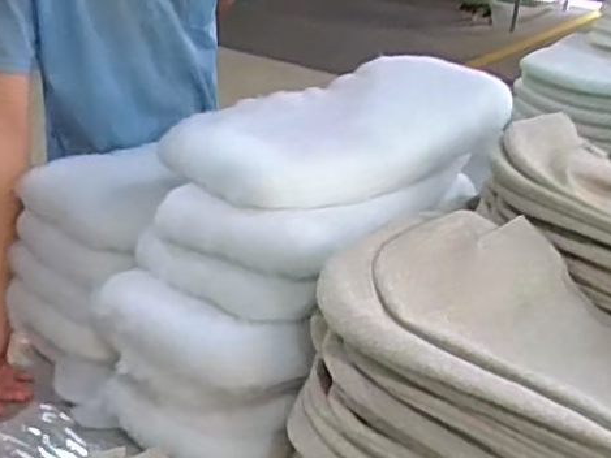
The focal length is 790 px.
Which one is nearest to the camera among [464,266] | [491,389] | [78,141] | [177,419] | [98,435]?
[491,389]

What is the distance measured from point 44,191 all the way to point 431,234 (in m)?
0.497

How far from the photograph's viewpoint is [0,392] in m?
1.033

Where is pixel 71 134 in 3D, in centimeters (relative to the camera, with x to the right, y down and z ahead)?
(-33.2, -13.4, 111.1)

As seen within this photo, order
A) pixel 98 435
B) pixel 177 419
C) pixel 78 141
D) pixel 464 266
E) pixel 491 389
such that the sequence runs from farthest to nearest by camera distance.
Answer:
pixel 78 141
pixel 98 435
pixel 177 419
pixel 464 266
pixel 491 389

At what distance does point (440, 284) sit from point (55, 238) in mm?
487

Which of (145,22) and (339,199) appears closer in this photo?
(339,199)

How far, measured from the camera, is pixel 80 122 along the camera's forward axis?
1.097 meters

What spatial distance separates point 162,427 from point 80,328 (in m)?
0.171

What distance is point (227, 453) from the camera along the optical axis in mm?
864

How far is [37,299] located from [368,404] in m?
0.506

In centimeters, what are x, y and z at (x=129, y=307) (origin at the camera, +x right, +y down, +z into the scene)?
(-17.9, 8.0, 80.0)

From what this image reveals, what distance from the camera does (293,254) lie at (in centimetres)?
81.9

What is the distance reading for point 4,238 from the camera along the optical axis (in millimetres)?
1026

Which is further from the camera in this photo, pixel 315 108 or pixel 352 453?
pixel 315 108

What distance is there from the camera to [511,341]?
2.392 ft

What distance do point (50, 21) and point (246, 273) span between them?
1.474 feet

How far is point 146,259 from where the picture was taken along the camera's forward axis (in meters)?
0.866

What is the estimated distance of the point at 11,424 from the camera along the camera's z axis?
98.5cm

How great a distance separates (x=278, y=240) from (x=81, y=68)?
1.365ft

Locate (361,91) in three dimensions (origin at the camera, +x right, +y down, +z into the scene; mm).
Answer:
(75, -183, 1050)

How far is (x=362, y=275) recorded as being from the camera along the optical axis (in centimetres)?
72.6

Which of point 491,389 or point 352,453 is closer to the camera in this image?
point 491,389
